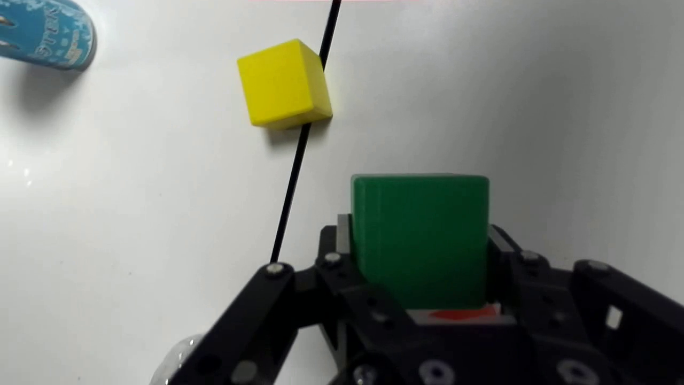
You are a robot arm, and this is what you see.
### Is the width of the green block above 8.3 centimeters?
No

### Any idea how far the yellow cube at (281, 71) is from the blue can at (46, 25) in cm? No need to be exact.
20 centimeters

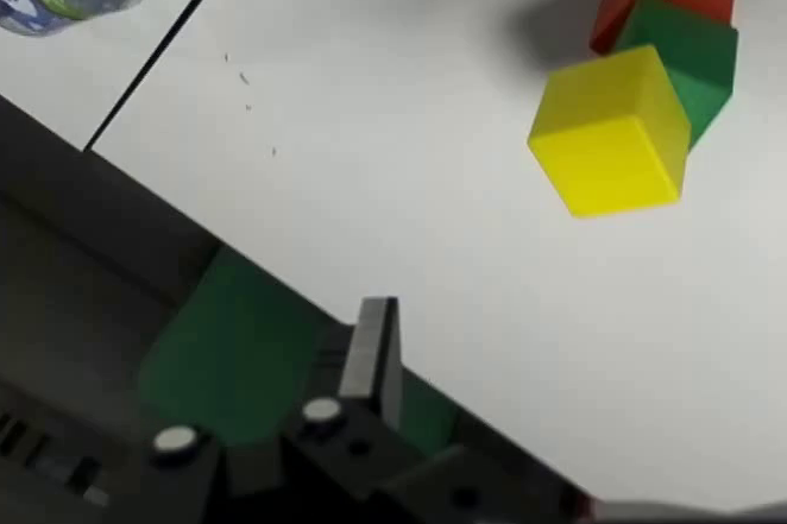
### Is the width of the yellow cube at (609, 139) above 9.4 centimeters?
No

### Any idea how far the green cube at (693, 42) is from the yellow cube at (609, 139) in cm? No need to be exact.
8 centimeters

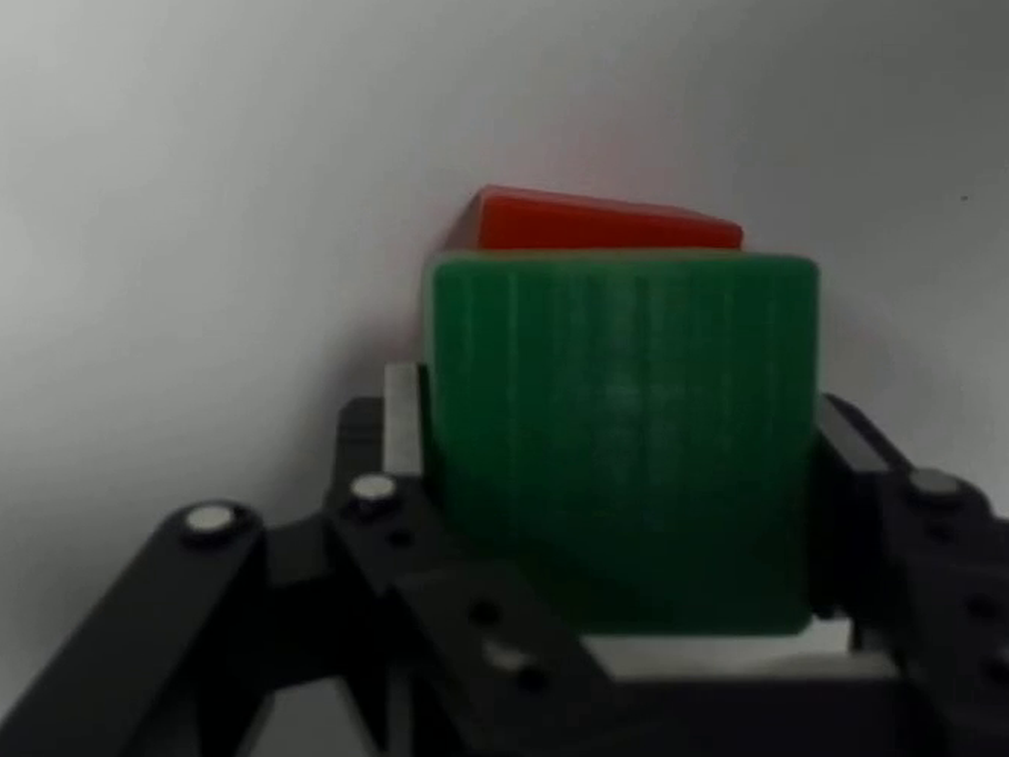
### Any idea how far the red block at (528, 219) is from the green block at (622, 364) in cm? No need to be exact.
7 centimeters

